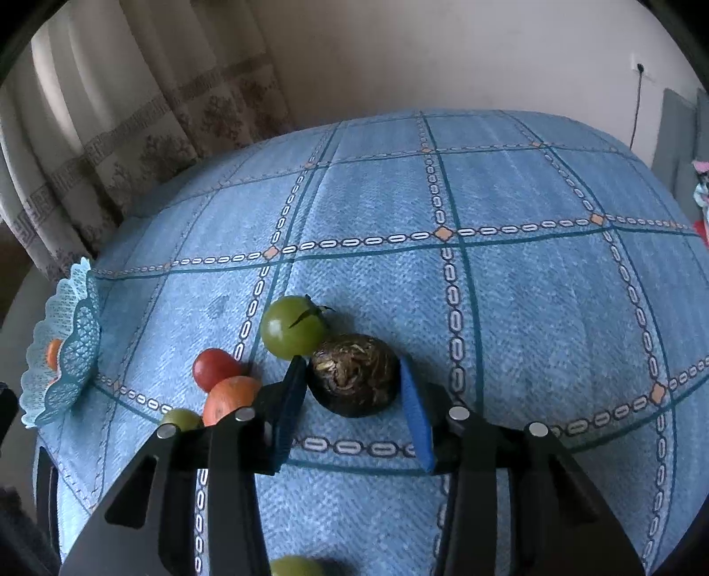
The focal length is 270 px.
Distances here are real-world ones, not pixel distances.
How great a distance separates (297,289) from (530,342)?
0.464 ft

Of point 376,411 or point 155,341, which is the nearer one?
point 376,411

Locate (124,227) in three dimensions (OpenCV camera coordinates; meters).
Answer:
(-0.372, -0.106, 0.322)

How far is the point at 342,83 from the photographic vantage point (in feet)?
2.518

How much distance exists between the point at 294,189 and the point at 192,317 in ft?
0.490

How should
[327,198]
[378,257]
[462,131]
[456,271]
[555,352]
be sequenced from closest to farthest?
1. [555,352]
2. [456,271]
3. [378,257]
4. [327,198]
5. [462,131]

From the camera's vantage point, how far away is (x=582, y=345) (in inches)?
4.03

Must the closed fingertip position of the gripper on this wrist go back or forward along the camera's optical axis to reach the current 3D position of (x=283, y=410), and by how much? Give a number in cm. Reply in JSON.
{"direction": "back", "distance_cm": 4.8}

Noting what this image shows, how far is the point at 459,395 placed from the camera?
0.113m

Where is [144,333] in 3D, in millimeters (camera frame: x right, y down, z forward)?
(-179, 35, 184)

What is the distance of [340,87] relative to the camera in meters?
0.782

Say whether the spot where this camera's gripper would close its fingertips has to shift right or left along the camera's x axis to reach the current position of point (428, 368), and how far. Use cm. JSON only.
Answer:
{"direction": "right", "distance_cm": 3.6}

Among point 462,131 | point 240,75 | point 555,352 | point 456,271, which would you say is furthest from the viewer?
point 240,75

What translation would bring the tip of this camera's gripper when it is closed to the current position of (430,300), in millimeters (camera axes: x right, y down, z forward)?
(42, -32, 17)

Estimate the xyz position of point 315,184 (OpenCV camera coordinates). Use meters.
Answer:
(-0.034, -0.102, 0.243)

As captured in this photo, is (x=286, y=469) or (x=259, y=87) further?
(x=259, y=87)

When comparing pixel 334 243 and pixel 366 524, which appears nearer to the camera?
pixel 366 524

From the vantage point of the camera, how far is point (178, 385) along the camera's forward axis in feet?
0.489

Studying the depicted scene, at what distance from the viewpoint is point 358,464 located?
0.106 metres

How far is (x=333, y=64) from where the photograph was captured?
27.88 inches

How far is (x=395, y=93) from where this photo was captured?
30.37 inches

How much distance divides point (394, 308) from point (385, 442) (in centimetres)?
7.1

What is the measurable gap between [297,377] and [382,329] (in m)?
0.058

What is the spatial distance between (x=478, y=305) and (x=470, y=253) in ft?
0.123

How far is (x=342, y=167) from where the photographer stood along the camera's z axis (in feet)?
0.828

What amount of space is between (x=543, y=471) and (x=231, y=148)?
80.9 cm

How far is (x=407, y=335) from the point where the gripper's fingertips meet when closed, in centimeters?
3.2
